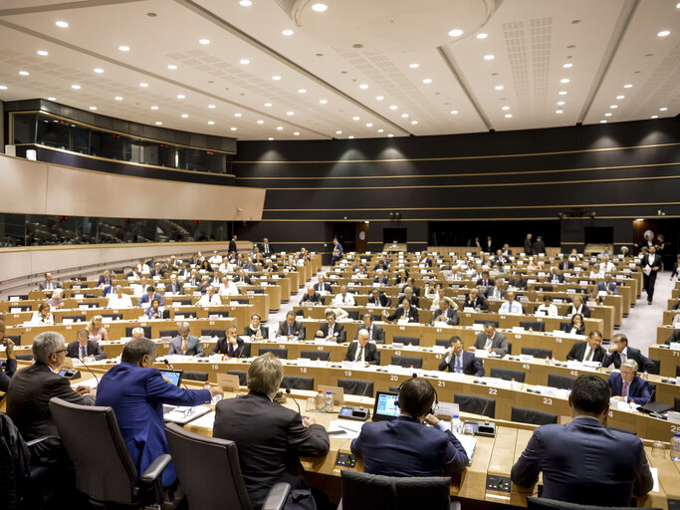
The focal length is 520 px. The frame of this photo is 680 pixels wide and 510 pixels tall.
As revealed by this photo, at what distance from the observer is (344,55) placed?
502 inches

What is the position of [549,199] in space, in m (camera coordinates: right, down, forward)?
(8.89, -2.35, 22.34)

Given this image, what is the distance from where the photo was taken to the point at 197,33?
441 inches

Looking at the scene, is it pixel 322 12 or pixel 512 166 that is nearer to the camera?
pixel 322 12

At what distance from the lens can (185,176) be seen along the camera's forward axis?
22967 millimetres

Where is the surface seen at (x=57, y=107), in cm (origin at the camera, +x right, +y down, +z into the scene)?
(-944, -493, 1736)

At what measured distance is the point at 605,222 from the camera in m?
21.6

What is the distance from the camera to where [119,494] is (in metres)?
2.98

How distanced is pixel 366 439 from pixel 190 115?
733 inches

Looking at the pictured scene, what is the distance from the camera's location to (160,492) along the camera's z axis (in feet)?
10.3

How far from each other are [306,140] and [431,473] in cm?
2352

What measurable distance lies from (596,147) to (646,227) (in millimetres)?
4214

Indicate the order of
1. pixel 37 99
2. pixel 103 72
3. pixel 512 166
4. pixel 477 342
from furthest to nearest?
pixel 512 166 > pixel 37 99 > pixel 103 72 > pixel 477 342

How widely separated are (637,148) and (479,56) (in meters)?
11.6

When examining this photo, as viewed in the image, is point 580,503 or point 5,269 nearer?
point 580,503

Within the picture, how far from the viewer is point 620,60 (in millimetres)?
13240

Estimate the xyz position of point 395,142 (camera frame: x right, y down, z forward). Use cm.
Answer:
(259, -520, 2432)

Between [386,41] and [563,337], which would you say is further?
[386,41]

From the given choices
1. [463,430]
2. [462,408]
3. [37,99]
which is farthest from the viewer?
[37,99]

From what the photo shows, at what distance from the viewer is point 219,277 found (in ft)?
50.4

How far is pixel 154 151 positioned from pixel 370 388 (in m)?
18.8

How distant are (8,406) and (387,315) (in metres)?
8.11

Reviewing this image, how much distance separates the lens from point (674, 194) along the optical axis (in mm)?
20328
